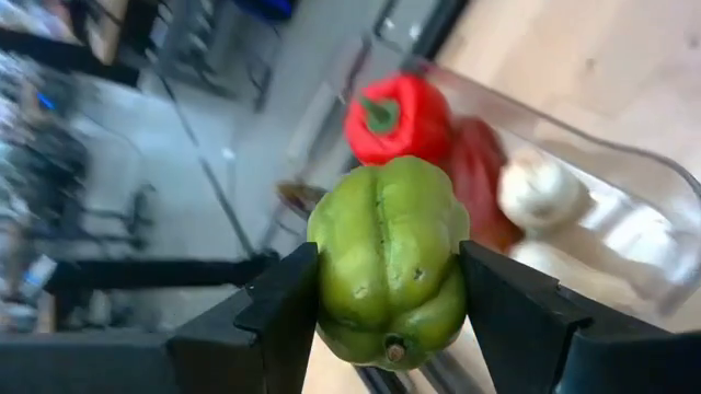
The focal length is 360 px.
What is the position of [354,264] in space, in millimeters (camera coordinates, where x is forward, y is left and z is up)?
(92, 0, -16)

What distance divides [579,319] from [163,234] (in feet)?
11.763

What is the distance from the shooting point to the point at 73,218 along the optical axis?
11.084 ft

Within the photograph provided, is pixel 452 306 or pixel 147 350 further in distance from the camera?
pixel 452 306

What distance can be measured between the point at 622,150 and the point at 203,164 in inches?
114.29

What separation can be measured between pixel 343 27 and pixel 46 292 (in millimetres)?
1721

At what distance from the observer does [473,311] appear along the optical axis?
91 mm

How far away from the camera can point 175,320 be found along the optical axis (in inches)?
105.21

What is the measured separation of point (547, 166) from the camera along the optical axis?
22.3cm

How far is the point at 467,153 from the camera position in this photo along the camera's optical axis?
26.6 cm

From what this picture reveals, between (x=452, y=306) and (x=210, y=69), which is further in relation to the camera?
(x=210, y=69)

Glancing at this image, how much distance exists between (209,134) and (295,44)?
3.621ft

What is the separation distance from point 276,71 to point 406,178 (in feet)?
7.612

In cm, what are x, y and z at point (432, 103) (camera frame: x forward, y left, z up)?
(27.1, -6.0, 7.5)

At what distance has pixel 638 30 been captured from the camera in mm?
233

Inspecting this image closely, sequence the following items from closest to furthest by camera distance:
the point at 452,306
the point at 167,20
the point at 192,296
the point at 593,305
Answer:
the point at 593,305
the point at 452,306
the point at 167,20
the point at 192,296

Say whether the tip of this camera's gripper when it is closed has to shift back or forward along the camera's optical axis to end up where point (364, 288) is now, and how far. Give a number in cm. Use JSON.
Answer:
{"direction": "back", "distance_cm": 2.1}

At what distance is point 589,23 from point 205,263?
1.738 metres

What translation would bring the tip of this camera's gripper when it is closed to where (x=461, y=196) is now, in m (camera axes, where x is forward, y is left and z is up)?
(0.152, -0.070, 0.022)

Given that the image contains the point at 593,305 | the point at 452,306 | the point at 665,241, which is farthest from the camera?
the point at 665,241

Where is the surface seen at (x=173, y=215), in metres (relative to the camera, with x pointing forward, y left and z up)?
(3.076, 1.562, -0.124)

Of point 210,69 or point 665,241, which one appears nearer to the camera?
point 665,241

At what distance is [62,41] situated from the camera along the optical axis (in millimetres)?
2591

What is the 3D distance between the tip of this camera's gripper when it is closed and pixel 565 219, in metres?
0.181

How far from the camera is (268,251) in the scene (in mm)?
1996

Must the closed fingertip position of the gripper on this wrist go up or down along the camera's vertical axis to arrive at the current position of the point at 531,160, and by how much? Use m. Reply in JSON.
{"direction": "up", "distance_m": 0.045}

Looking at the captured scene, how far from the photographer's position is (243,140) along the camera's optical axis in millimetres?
2385
